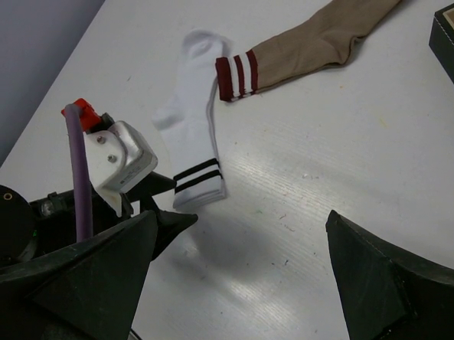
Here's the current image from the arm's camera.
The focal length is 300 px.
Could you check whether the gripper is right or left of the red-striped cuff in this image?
Right.

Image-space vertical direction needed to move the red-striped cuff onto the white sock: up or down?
Down.

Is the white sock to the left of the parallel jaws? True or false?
True.

